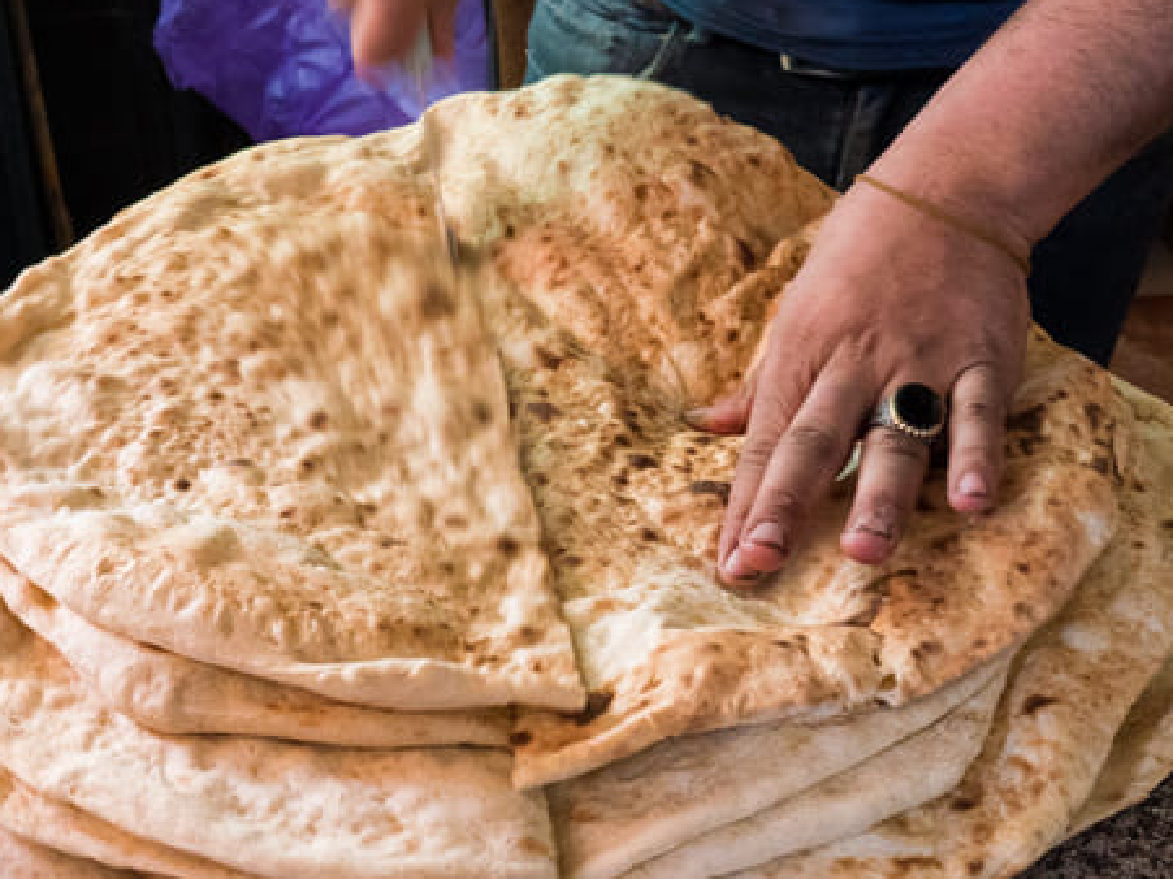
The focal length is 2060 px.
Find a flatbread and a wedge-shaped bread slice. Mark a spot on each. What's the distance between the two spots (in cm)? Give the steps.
Flatbread: pixel (643, 490), depth ≈ 78.3 cm
Wedge-shaped bread slice: pixel (263, 435), depth ≈ 78.2 cm
Difference across the image ≈ 14.6 cm
Depth difference = 78.3 - 78.2 = 0.1 cm
Total distance = √(difference across the image² + depth difference²) = √(14.6² + 0.1²) = 14.6 cm
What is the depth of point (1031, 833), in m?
0.685
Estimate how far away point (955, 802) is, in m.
0.701
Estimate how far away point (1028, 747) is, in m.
0.709
